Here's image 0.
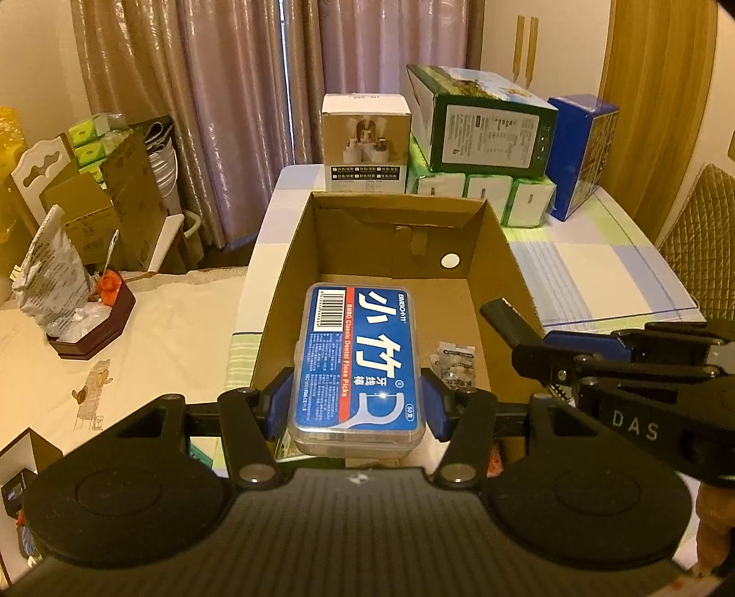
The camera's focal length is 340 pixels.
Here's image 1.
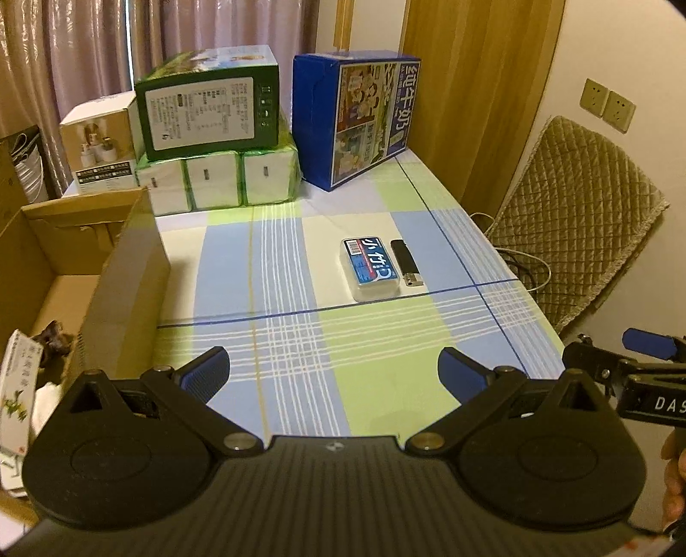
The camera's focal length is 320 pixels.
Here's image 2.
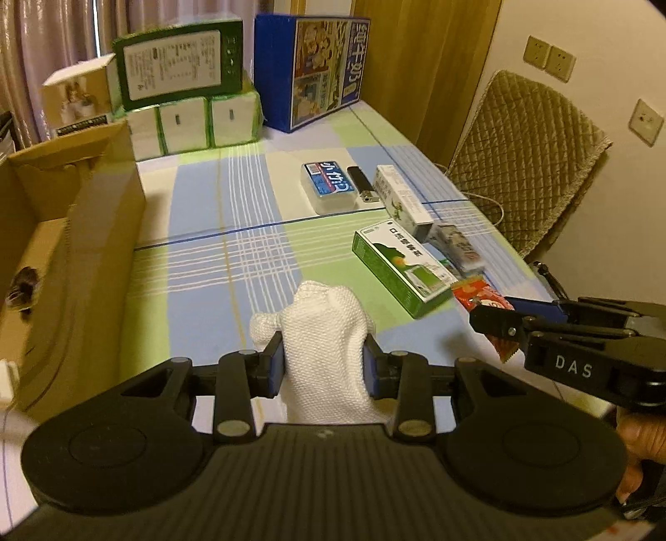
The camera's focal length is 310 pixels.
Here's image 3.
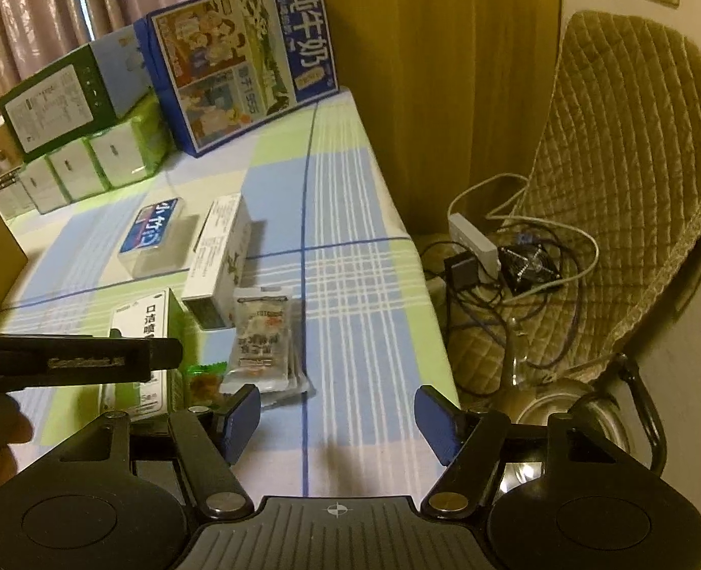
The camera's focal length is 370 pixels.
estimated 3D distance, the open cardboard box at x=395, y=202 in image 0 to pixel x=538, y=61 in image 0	35.1 in
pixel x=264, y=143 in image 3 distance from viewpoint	19.6 in
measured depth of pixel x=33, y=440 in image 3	8.4 in
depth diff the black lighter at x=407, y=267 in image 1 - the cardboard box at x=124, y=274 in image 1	7.2 in
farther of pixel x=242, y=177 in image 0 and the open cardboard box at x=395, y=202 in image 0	Pixel x=242, y=177 in image 0
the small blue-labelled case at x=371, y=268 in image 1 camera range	15.0 in
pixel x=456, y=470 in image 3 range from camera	2.6 in
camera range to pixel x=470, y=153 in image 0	18.6 in
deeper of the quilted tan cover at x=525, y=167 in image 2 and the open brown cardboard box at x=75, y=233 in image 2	The quilted tan cover
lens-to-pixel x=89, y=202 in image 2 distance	8.0 in
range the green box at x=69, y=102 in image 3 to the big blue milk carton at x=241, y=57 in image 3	10.2 in
